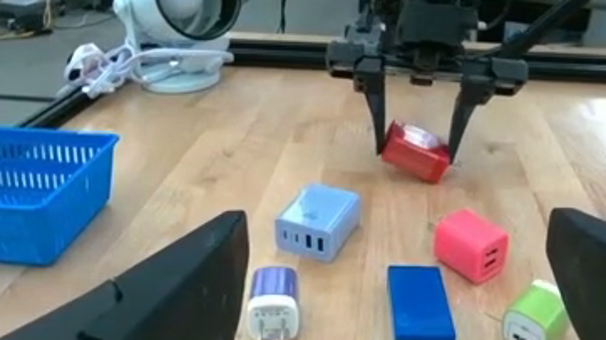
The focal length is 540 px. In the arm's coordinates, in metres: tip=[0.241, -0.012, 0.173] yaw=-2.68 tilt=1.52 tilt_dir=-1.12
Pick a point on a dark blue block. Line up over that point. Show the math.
Dark blue block: at (421, 309)
Spot straight below the gripper: below the picture
Error right in the picture ≈ 0.040 m
Error up in the picture ≈ 0.166 m
Picture right, in the arm's axes = (cos(yaw), sin(yaw)) = (cos(-2.68), sin(-2.68)) = (-0.895, -0.445)
Picture up, in the arm's axes = (-sin(yaw), cos(yaw)) = (0.445, -0.895)
Move = error right × picture right + error up × picture up = 0.040 × (-0.895, -0.445) + 0.166 × (0.445, -0.895) = (0.038, -0.166) m
New position = tip + move = (0.241, -0.012) + (0.038, -0.166) = (0.279, -0.178) m
Length of the move = √(0.038² + (-0.166)²) = 0.170 m
Lined up before moving (within 0.02 m)? 0.170 ≥ 0.02, so no
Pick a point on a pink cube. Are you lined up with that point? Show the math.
Pink cube: at (474, 247)
Spot straight below the gripper: below the picture
Error right in the picture ≈ 0.079 m
Error up in the picture ≈ 0.209 m
Picture right, in the arm's axes = (cos(yaw), sin(yaw)) = (cos(-2.68), sin(-2.68)) = (-0.895, -0.445)
Picture up, in the arm's axes = (-sin(yaw), cos(yaw)) = (0.445, -0.895)
Move = error right × picture right + error up × picture up = 0.079 × (-0.895, -0.445) + 0.209 × (0.445, -0.895) = (0.022, -0.222) m
New position = tip + move = (0.241, -0.012) + (0.022, -0.222) = (0.263, -0.234) m
Length of the move = √(0.022² + (-0.222)²) = 0.223 m
Lined up (within 0.02 m)? 0.223 ≥ 0.02, so no
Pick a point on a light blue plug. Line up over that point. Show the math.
Light blue plug: at (320, 223)
Spot straight below the gripper: below the picture
Error right in the picture ≈ -0.024 m
Error up in the picture ≈ 0.237 m
Picture right, in the arm's axes = (cos(yaw), sin(yaw)) = (cos(-2.68), sin(-2.68)) = (-0.895, -0.445)
Picture up, in the arm's axes = (-sin(yaw), cos(yaw)) = (0.445, -0.895)
Move = error right × picture right + error up × picture up = -0.024 × (-0.895, -0.445) + 0.237 × (0.445, -0.895) = (0.127, -0.201) m
New position = tip + move = (0.241, -0.012) + (0.127, -0.201) = (0.368, -0.213) m
Length of the move = √(0.127² + (-0.201)²) = 0.238 m
Lined up before moving (within 0.02 m)? 0.238 ≥ 0.02, so no
